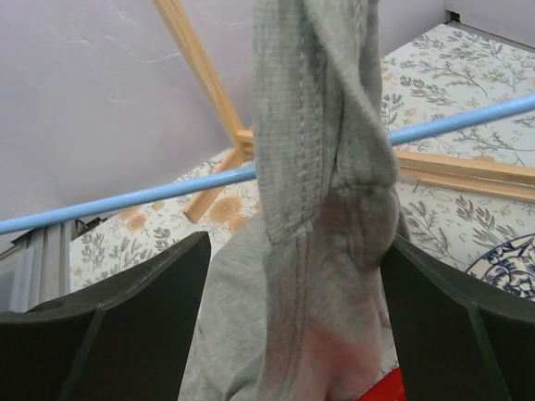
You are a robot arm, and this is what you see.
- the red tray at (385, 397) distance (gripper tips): 135 mm
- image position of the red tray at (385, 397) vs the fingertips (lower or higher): lower
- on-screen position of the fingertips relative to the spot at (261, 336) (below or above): above
